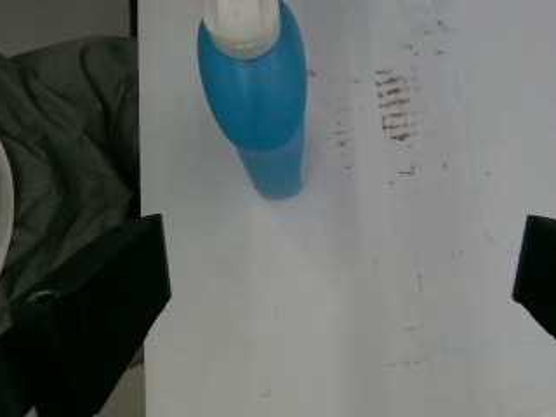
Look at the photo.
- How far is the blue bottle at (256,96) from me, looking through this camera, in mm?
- 183 mm.
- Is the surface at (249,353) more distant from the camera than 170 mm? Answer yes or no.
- Yes.
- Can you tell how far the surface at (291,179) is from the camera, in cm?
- 28.4 cm.
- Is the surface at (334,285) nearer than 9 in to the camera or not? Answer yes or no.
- No.
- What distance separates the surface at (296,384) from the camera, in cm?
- 31.1 cm.
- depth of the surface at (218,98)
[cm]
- 18.8 cm.
